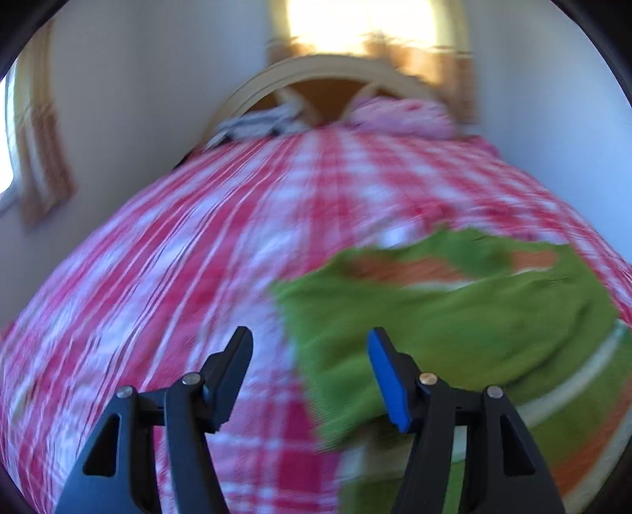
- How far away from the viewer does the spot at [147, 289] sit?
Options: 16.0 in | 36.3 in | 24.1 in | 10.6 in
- 10.6 in
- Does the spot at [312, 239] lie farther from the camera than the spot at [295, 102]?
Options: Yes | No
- No
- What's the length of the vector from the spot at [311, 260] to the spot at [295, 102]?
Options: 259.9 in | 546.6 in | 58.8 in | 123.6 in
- 58.8 in
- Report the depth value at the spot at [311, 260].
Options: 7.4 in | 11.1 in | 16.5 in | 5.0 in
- 11.1 in
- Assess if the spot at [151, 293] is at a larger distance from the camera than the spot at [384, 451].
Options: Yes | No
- Yes
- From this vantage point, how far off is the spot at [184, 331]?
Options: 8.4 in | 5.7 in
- 8.4 in
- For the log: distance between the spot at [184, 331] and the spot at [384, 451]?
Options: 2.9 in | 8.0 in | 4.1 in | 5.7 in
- 8.0 in
